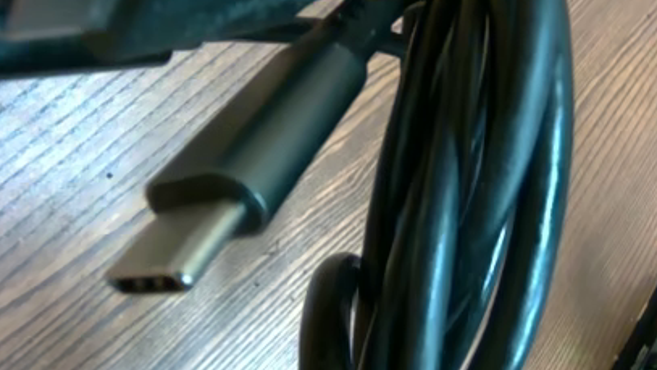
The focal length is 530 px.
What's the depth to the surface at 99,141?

Around 10.8 in.

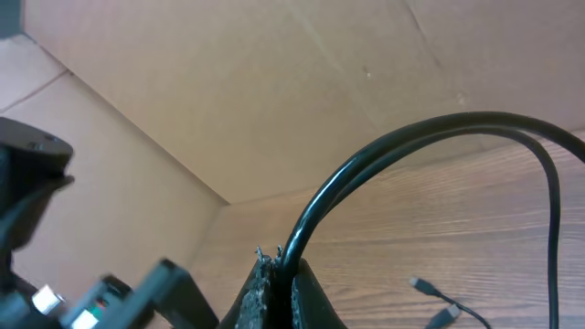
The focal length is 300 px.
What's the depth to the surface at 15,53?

Around 32.6 in.

